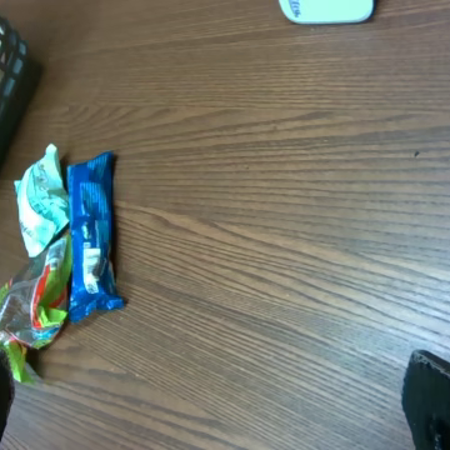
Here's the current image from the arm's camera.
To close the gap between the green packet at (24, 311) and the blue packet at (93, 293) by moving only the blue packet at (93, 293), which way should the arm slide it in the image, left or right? left
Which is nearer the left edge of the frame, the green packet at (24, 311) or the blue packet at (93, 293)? the green packet
